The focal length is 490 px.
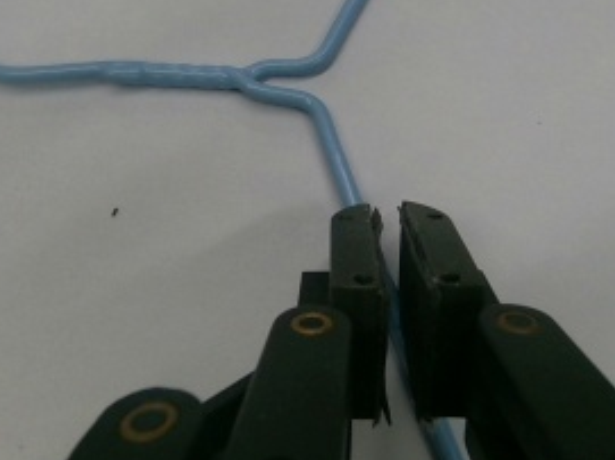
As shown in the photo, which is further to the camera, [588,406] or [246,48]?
[246,48]

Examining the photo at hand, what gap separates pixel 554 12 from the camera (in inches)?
4.97

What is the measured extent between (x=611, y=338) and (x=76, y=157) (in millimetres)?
129

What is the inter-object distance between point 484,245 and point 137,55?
97mm

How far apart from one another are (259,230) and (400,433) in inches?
2.06

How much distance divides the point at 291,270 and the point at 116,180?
4.6 centimetres

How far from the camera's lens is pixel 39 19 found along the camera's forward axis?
12.8 centimetres

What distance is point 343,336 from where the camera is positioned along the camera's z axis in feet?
0.205

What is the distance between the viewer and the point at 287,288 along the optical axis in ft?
0.359

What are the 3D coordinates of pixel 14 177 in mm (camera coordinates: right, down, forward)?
(-68, -12, 117)

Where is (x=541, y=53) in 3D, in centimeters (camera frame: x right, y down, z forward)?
(6.1, -4.6, 12.3)

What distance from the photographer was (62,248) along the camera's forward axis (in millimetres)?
113

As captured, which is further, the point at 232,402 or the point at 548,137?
the point at 548,137

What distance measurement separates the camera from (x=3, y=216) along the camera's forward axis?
11.5cm

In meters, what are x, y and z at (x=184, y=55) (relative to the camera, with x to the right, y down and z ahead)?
(-0.031, -0.044, 0.124)

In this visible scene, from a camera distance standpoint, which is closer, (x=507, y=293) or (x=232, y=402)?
(x=232, y=402)

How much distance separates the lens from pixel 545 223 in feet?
0.367

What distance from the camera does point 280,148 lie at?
0.387 ft

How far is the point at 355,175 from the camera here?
116 mm

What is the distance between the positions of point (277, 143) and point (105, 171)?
0.041 meters

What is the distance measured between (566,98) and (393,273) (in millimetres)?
68
